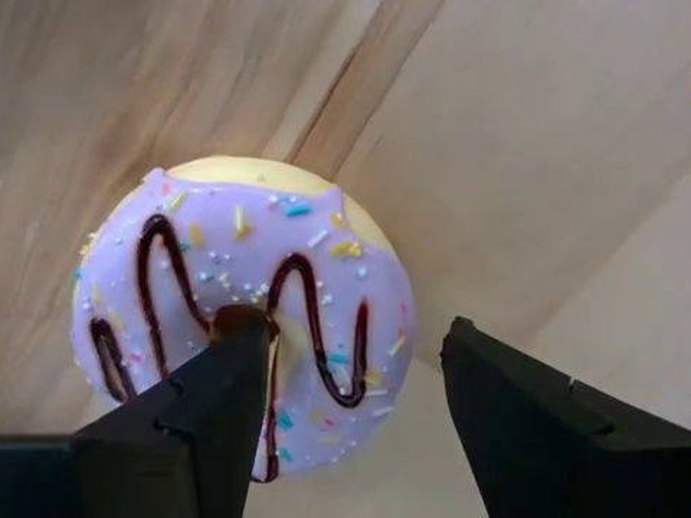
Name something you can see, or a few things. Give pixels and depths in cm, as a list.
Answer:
- lavender-iced donut (242,262): 9.5 cm

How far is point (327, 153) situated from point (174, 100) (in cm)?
4.2

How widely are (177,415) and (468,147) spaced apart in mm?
101

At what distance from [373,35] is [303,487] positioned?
5.81 inches

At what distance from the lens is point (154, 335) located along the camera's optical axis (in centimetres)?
10.0

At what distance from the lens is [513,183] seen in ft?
0.43

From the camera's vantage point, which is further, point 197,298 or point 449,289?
point 449,289

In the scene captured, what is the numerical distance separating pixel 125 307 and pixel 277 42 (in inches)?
2.88

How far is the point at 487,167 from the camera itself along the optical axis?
130 millimetres

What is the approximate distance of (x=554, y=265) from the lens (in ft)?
0.46

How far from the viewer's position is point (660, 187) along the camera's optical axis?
13.4 centimetres

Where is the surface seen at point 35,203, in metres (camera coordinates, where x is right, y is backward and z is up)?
(-0.087, -0.125, 0.016)

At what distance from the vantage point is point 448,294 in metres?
0.14

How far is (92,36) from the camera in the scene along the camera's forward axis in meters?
0.11

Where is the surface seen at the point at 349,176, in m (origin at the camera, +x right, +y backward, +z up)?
(0.001, -0.128, 0.023)

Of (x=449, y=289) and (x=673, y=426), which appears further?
(x=449, y=289)

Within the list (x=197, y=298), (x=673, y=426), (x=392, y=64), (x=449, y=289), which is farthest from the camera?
(x=449, y=289)

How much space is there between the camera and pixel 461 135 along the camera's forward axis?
0.13 m
